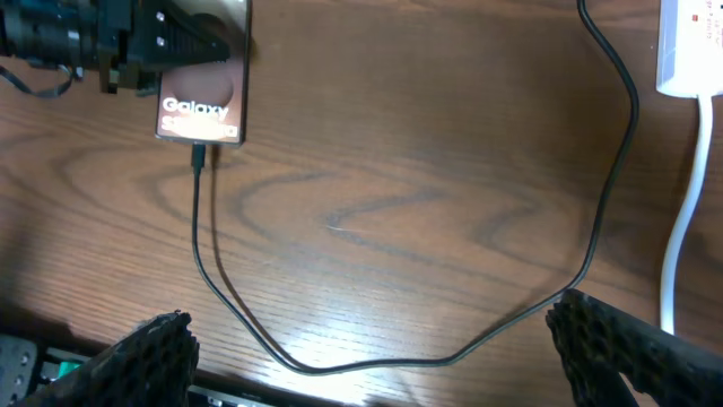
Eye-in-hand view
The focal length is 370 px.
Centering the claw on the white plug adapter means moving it 27.5cm to the right and 4.1cm up.
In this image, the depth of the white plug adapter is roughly 30.3cm.
